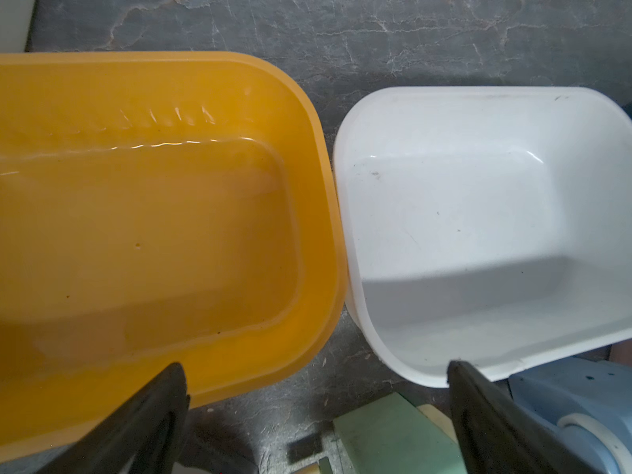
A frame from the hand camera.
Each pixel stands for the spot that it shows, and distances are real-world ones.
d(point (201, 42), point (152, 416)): 24.3 centimeters.
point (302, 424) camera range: 18.3 centimeters.
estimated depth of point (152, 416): 8.2 centimeters.
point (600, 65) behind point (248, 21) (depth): 8.0 centimeters.
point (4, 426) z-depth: 12.6 centimeters.
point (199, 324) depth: 17.7 centimeters.
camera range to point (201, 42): 21.1 centimeters.
